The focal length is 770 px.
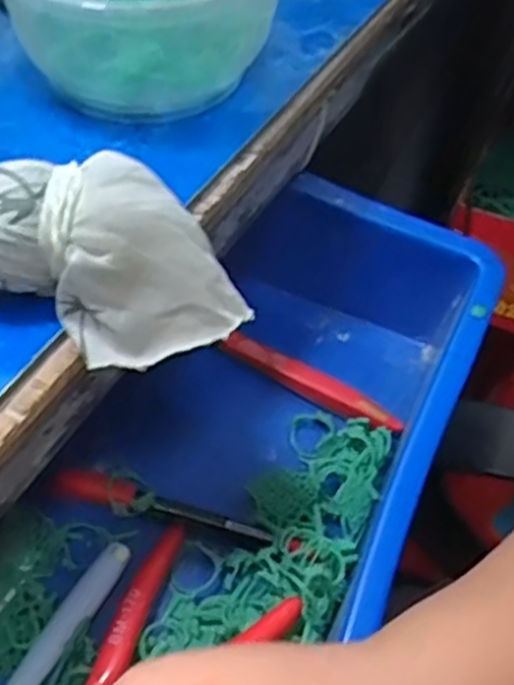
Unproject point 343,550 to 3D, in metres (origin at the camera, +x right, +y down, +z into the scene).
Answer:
(0.040, 0.097, 0.358)

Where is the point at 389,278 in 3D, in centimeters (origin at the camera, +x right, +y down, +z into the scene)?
(7.0, -3.3, 43.0)

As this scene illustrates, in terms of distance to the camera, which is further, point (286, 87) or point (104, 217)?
point (286, 87)

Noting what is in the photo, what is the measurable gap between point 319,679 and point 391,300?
0.283m

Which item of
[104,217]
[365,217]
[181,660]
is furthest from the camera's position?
[365,217]

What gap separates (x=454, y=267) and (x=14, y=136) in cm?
22.1

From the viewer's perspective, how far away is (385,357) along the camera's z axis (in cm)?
44.6

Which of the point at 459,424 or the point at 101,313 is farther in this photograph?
the point at 459,424

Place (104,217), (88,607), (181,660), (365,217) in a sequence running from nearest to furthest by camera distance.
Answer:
(181,660) < (104,217) < (88,607) < (365,217)

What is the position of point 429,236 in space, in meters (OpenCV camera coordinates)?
(0.085, -0.052, 0.403)

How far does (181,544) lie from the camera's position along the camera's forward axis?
0.356 m

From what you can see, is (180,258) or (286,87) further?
(286,87)

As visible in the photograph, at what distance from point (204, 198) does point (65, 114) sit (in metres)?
0.073

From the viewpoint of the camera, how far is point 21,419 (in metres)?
0.238

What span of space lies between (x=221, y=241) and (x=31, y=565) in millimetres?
172

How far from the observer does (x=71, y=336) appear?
255 mm

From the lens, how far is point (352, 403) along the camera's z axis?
1.349ft

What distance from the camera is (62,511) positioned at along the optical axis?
0.356m

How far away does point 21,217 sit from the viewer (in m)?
0.232

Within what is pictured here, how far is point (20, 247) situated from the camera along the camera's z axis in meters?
0.234

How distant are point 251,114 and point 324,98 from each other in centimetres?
5.6

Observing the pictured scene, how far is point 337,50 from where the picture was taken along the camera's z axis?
0.374m

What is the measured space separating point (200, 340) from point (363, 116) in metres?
0.724
